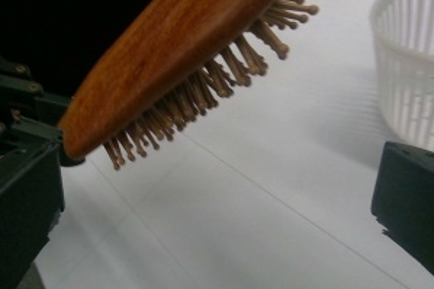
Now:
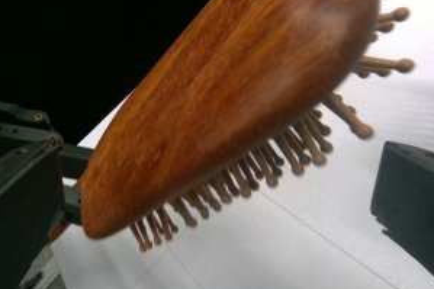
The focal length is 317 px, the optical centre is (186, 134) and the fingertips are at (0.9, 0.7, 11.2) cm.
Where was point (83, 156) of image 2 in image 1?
[63, 103]
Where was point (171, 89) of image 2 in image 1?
[151, 24]
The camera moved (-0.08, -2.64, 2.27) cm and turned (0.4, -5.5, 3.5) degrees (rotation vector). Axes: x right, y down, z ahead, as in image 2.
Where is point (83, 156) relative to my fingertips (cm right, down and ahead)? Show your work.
Same point in image 1: (63, 103)
Lens distortion: small
Without the rotation = (63, 103) rotated by (-0.4, 5.5, -3.5) degrees = (95, 113)
Disparity in y = 113 - 156 = -43 px
Pixels from centre = 113 - 134 = -21 px
Depth = (focal length * move down - pixels from centre * move ahead) / disparity = (317 * (-2.64) - (-21) * 2.27) / (-43) = (-836.88 - (-47.67)) / (-43) = -789.21 / (-43) = 18.4 cm
Right of the camera = (x - centre x) * depth / focal length = (83 - 186) * 18.4 / 317 = -6.0 cm
Down from the camera = (y - centre y) * depth / focal length = (156 - 134) * 18.4 / 317 = 1.3 cm
From the fingertips = (right, down, depth) - fingertips = (-6.0, 1.3, 18.4) - (0.9, 0.7, 11.2) = (-6.9, 0.6, 7.2) cm
Between the fingers? no
